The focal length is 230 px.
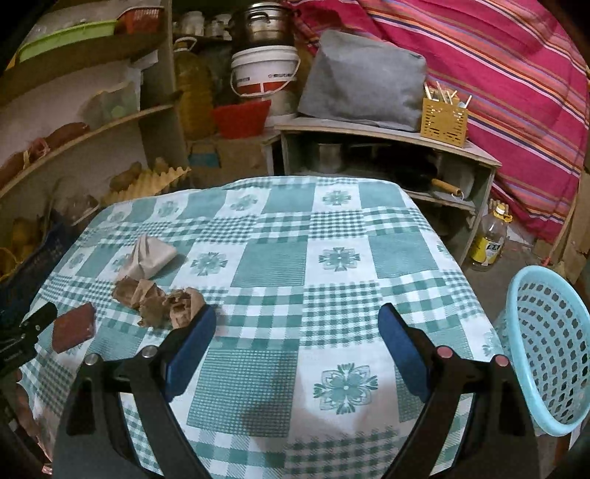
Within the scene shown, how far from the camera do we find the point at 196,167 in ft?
2.512

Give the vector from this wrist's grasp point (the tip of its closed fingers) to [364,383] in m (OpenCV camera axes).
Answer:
(0.052, 0.074, 0.017)

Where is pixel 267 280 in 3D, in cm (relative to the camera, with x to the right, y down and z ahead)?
(-3.1, 4.3, 24.3)

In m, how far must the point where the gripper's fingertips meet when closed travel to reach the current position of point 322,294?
0.099

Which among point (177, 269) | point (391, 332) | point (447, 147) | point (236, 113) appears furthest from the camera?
point (236, 113)

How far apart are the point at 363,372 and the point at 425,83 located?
0.825m

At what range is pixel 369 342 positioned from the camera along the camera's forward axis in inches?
6.88

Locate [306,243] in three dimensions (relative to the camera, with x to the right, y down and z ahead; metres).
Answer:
(0.014, 0.003, 0.290)

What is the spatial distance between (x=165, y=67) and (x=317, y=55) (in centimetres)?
56.3

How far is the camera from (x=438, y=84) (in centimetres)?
45.6

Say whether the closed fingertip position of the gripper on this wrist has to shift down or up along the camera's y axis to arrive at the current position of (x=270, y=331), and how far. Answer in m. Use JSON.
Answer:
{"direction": "down", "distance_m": 0.045}

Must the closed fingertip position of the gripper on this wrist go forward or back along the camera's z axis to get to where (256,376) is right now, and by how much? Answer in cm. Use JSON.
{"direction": "forward", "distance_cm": 2.8}

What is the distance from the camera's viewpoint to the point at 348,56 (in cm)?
56.2

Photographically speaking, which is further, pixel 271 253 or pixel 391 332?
pixel 271 253

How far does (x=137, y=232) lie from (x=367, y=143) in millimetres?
800

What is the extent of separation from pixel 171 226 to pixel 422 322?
38.6cm

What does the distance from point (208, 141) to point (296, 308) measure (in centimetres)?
71.4

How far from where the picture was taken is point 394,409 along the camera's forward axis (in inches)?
4.85

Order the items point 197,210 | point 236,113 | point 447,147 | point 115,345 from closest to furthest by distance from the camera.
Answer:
point 115,345 → point 197,210 → point 447,147 → point 236,113

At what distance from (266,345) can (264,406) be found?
2.23 inches

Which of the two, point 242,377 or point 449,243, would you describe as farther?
point 449,243

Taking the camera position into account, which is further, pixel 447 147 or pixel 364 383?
pixel 447 147

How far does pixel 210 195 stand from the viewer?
1.321 ft

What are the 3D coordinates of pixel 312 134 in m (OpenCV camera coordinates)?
(0.060, -0.408, 0.797)

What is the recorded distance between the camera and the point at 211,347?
0.178m

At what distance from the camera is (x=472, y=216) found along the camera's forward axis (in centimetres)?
63.2

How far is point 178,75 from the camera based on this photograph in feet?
1.994
